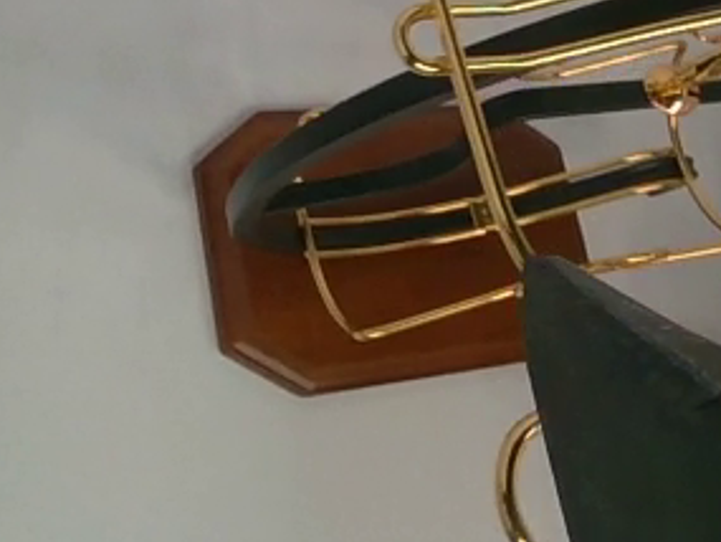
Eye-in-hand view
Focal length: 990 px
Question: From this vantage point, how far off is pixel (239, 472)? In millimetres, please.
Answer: 450

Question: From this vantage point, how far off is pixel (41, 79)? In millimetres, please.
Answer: 442

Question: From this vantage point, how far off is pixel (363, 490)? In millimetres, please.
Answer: 476

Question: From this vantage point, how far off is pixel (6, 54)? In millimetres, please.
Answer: 437

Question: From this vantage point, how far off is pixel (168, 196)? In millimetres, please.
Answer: 461

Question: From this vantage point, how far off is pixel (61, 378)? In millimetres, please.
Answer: 421

